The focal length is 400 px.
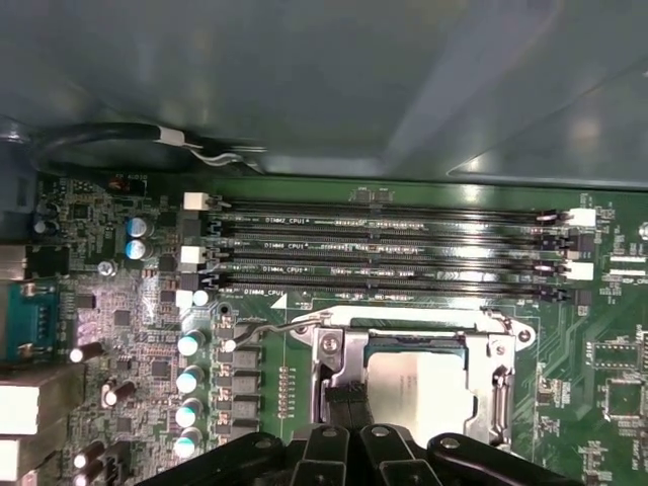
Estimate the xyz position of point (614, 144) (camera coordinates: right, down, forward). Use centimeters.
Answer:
(8.0, -2.8, 10.9)

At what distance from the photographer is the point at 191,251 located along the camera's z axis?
14.9 cm

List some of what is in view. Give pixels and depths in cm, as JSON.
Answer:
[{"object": "green motherboard", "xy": [122, 333], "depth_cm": 16.7}]

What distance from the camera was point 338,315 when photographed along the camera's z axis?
16.6cm

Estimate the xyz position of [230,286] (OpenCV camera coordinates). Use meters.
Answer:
(-0.038, 0.016, 0.165)

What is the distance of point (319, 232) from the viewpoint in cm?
16.6

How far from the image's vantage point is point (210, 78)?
8.4 cm

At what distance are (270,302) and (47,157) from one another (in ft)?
0.30

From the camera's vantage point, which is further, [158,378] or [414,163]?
[158,378]

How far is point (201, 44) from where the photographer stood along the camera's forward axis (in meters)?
0.07

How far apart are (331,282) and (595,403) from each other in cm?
12.4

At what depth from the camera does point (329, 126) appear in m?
0.11

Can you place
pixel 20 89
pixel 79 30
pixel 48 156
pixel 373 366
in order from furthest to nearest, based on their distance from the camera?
pixel 373 366 → pixel 48 156 → pixel 20 89 → pixel 79 30

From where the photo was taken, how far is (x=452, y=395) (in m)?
0.16

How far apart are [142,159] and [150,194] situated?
0.02 m

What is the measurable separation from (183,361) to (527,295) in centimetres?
14.6

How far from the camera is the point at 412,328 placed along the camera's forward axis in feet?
0.54

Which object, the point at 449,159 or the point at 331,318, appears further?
the point at 331,318
